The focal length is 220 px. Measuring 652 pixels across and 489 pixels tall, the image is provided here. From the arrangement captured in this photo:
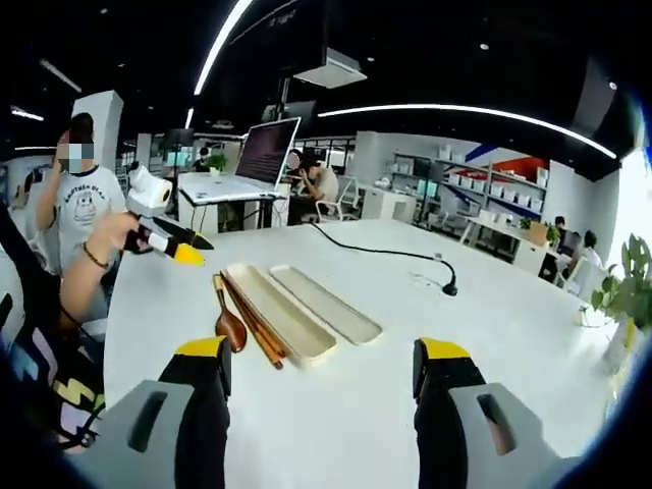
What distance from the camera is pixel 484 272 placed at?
1.817 feet

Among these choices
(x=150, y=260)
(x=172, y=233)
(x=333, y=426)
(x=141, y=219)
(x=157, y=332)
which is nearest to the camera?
(x=333, y=426)

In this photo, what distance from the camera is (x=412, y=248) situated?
69.5 cm

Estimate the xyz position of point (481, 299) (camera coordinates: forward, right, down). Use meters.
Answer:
(0.392, 0.371, 0.129)

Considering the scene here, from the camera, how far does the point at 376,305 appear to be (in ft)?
1.16

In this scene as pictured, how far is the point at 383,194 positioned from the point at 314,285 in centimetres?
312.6

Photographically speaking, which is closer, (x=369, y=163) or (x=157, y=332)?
(x=157, y=332)

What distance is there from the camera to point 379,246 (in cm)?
66.4

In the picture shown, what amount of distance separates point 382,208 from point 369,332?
3210mm

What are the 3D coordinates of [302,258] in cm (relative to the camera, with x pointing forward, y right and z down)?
(50.3, -4.9, 3.4)

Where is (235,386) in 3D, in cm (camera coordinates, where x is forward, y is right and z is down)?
(17.0, -8.9, 14.5)

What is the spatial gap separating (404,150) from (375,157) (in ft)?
2.82

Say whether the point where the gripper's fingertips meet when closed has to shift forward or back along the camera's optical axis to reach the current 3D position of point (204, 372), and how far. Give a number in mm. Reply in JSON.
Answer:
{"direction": "back", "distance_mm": 60}

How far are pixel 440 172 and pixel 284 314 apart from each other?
4066mm

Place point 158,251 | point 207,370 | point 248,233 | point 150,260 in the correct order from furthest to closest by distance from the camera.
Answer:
point 248,233 > point 158,251 > point 150,260 > point 207,370

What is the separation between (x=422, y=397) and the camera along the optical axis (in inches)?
2.65

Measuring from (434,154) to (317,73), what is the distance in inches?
138.81

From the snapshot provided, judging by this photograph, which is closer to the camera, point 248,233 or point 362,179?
point 248,233

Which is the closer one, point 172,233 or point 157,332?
point 157,332

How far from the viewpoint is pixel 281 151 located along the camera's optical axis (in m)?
0.60

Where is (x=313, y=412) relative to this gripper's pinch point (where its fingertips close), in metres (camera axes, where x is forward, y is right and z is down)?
(0.031, -0.021, 0.105)

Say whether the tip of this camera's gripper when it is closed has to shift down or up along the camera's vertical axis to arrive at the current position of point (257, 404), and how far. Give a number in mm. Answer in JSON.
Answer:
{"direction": "down", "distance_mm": 99}

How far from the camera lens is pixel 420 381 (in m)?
0.08

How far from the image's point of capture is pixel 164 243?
0.852ft

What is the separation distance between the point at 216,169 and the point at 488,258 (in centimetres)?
333.4

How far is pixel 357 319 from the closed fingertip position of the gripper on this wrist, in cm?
19.6

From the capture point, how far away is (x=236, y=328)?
0.24 metres
